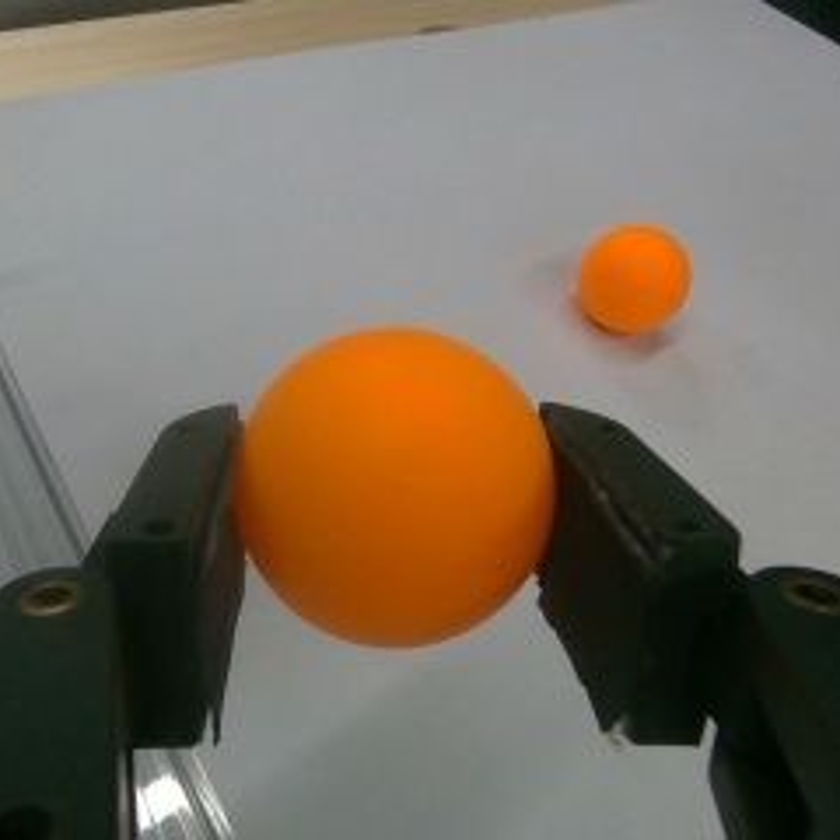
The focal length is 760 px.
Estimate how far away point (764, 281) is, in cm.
33.3
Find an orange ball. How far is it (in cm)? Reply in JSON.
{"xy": [638, 264], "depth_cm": 27.2}
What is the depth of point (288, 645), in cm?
19.9
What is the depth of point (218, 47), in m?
0.429
